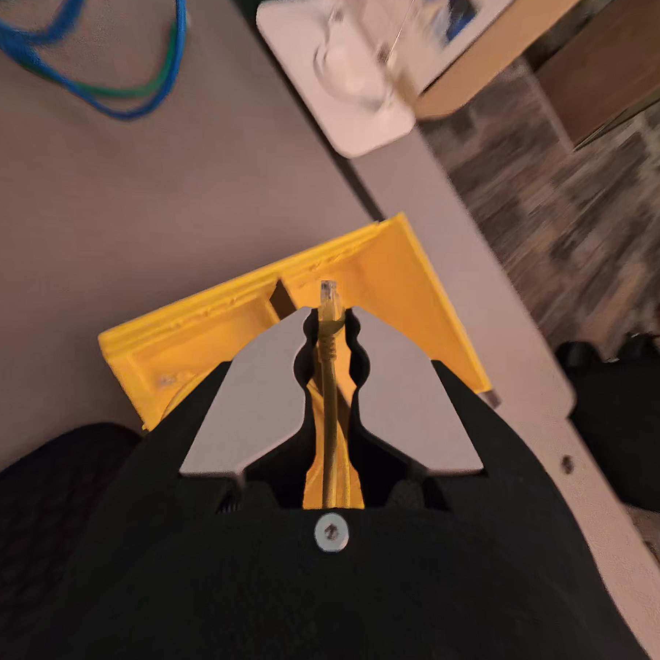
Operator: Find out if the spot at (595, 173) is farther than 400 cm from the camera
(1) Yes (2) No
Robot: (2)
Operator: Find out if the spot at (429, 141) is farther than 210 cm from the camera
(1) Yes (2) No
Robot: (2)
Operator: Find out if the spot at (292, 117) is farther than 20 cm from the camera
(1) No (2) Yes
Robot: (2)
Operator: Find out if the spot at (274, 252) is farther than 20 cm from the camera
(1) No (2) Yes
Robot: (2)
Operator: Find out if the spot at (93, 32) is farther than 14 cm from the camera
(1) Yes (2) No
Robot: (1)
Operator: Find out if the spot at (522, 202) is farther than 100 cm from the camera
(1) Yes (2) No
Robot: (1)
